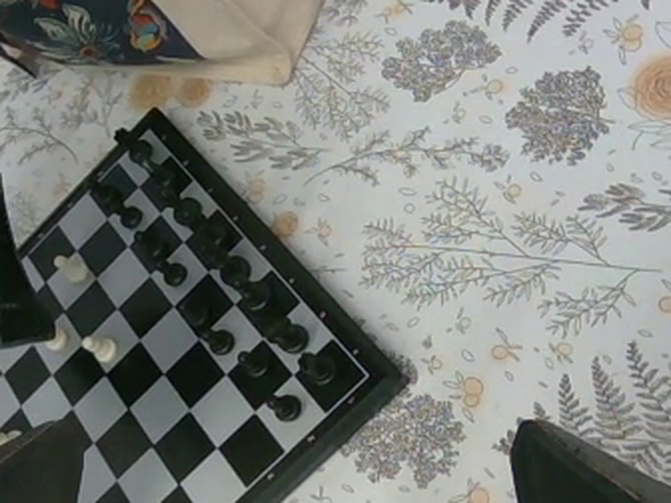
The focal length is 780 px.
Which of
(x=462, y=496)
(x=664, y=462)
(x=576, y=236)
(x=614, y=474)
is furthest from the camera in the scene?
(x=576, y=236)

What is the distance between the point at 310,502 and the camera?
435mm

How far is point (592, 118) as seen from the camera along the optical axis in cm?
46.4

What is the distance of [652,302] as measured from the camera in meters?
0.412

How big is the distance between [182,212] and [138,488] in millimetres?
180

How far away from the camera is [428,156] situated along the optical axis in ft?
1.617

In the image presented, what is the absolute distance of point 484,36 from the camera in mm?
512

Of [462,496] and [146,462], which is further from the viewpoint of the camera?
[146,462]

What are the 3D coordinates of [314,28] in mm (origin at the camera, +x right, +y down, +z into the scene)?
(-15, -153, 565)

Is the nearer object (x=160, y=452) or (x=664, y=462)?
(x=664, y=462)

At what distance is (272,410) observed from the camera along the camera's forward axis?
44.6cm

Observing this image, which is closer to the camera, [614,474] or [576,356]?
[614,474]

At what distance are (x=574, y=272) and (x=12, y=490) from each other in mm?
368

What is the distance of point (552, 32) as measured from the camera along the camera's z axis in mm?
496

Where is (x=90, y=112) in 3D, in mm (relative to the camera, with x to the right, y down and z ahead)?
(-191, -107, 618)

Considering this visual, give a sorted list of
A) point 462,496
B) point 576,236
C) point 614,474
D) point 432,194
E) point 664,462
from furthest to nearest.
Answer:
point 432,194, point 576,236, point 462,496, point 664,462, point 614,474

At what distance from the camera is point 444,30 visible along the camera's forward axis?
0.524 meters

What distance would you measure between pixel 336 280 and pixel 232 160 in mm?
125

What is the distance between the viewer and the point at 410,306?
0.459 meters

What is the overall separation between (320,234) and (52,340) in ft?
0.642

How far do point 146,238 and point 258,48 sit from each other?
0.148 metres

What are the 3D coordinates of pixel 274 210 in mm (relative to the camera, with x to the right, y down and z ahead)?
(-40, -26, 519)

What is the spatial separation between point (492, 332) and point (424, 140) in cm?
13.3
